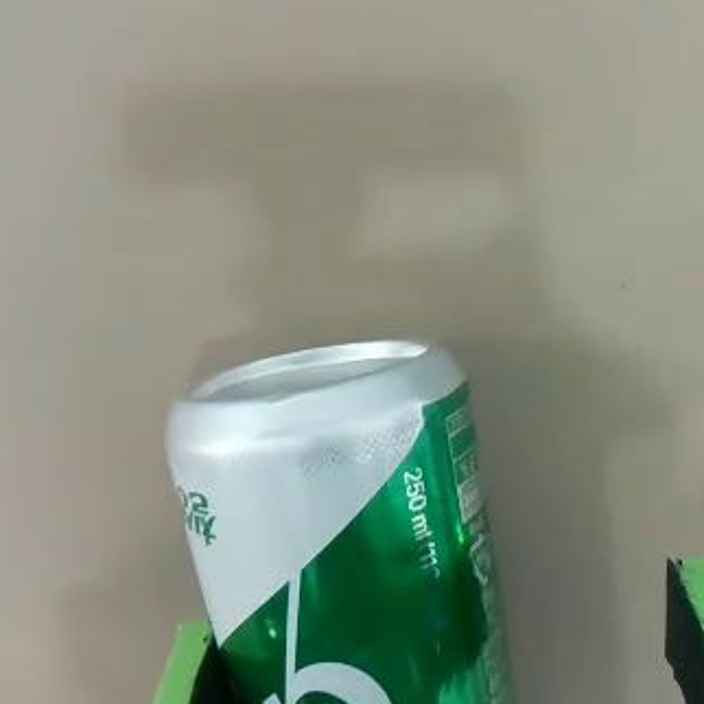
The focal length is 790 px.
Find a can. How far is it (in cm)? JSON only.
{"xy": [326, 462], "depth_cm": 11.3}
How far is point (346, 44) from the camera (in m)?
0.13
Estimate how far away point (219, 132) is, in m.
0.13
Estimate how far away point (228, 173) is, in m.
0.13
